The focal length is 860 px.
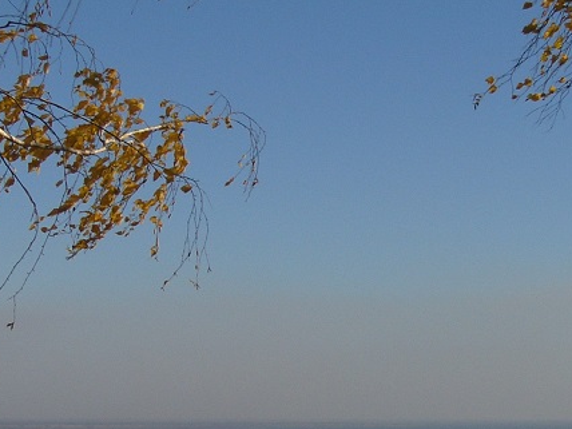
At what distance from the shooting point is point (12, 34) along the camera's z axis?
3709 millimetres

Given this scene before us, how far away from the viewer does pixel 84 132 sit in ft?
13.7

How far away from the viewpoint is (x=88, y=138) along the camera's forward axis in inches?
166

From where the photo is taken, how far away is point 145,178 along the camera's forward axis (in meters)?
4.51

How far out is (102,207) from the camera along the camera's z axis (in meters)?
4.53
